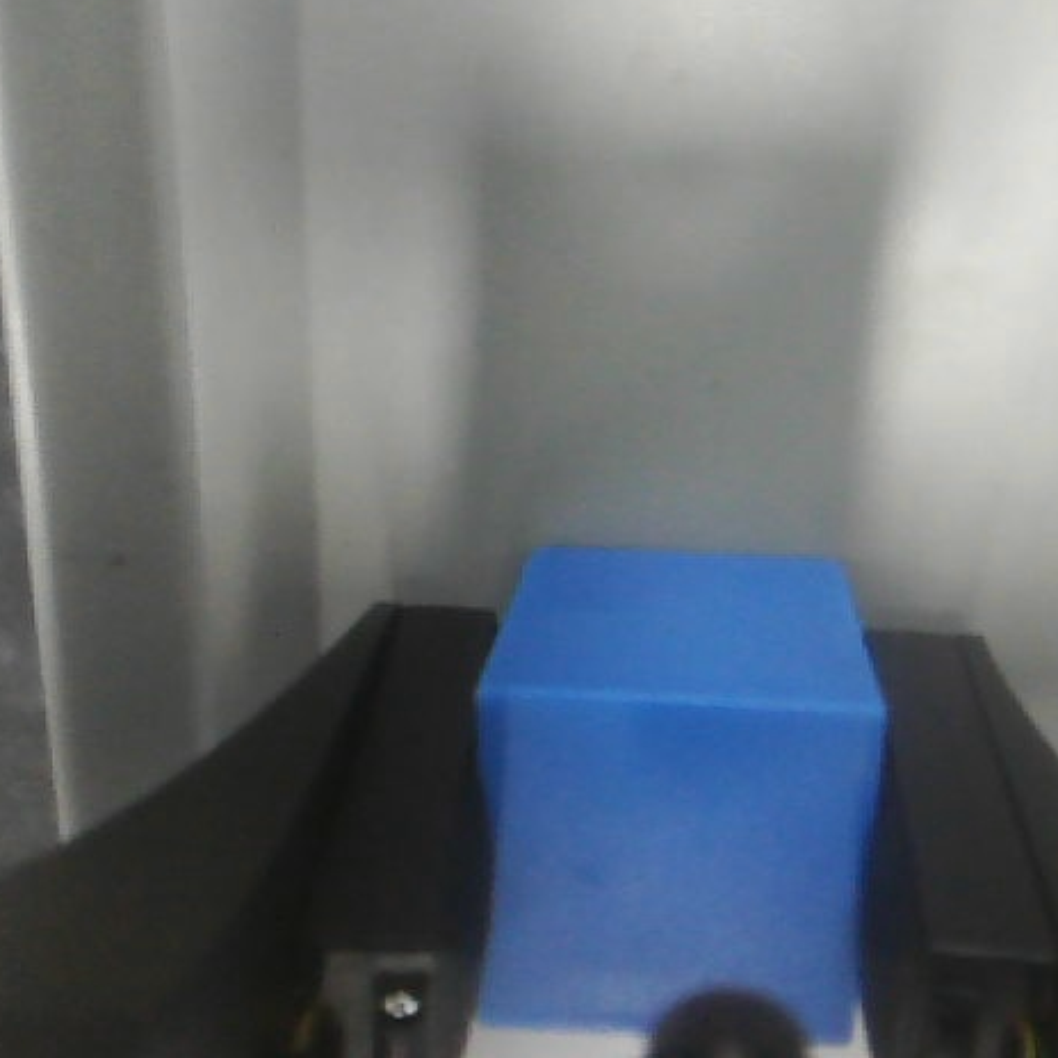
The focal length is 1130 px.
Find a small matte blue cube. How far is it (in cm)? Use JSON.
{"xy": [685, 710], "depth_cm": 9.6}
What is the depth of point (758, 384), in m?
0.13
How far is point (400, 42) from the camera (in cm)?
11.5
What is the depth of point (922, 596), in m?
0.13
